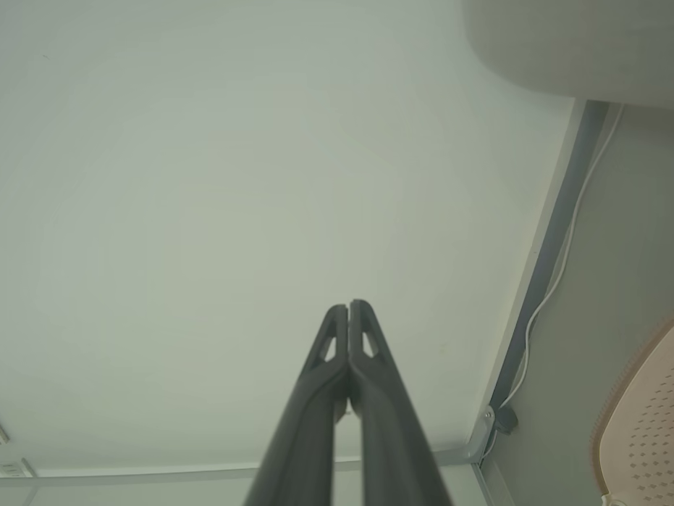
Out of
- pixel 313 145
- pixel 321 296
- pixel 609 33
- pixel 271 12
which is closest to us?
pixel 609 33

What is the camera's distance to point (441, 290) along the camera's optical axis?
76.8 centimetres

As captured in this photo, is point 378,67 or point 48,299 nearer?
point 378,67

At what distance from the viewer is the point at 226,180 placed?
62.9 centimetres

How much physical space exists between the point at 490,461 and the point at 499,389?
25.8 cm

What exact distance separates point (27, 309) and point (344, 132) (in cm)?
70.4

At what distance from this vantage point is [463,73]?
589 millimetres

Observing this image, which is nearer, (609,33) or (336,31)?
(609,33)

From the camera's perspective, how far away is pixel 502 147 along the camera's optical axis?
0.65 m

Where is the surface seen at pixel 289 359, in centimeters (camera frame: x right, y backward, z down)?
(-11.0, -81.1, 24.5)

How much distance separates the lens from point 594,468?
418 mm

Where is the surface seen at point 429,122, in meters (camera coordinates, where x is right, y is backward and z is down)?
(0.156, -0.617, -0.221)

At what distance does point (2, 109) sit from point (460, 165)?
2.436 ft

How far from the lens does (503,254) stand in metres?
0.74

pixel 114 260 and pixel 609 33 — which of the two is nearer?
pixel 609 33

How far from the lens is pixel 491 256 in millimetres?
742

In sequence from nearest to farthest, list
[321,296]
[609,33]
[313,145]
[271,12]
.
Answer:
[609,33]
[271,12]
[313,145]
[321,296]

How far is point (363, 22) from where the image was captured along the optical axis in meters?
0.55

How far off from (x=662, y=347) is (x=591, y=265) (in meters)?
0.32

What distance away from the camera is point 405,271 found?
0.74 m

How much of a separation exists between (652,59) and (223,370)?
84.4 centimetres

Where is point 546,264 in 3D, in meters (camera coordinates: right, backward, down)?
(0.447, -0.748, 0.024)

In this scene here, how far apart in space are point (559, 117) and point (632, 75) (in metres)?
0.47
